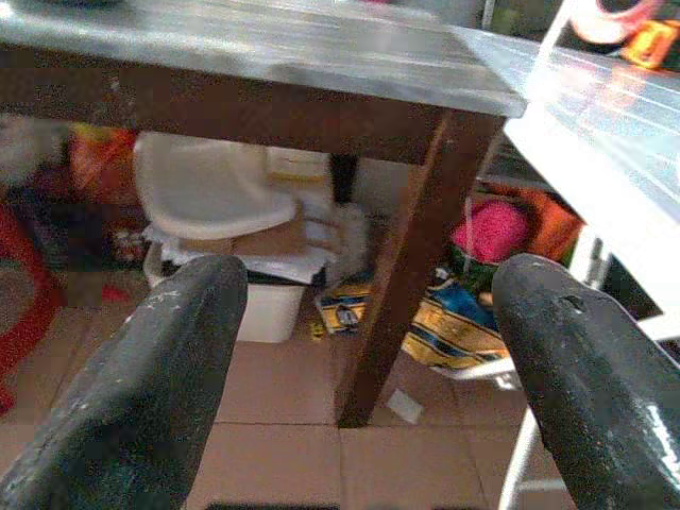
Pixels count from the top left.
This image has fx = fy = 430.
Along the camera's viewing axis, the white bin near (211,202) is 90 centimeters out.
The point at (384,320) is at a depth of 66 centimeters.
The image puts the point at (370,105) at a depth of 43 centimeters.
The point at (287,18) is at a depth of 49 centimeters.
